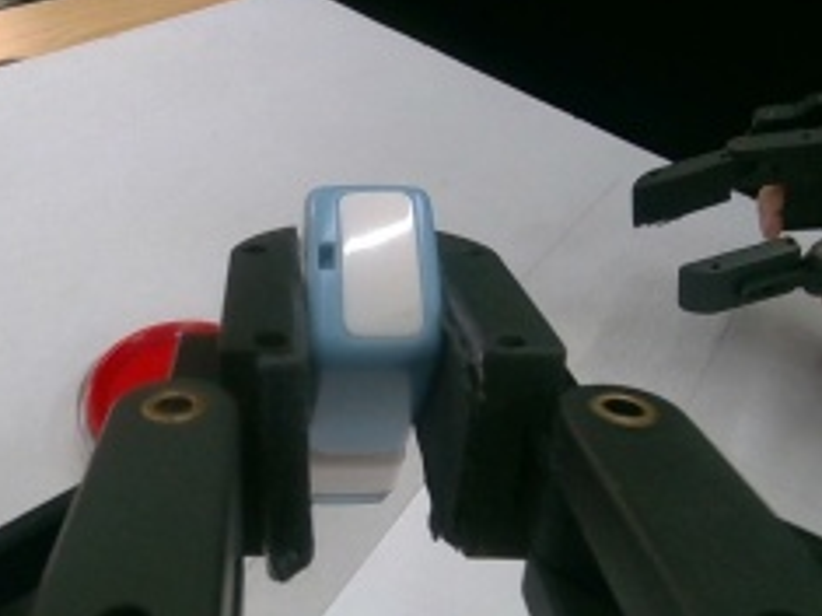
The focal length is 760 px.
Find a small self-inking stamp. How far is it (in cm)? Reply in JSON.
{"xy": [369, 250], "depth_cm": 10.1}
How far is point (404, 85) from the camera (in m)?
0.504
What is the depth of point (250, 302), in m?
0.093
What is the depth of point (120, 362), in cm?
26.2
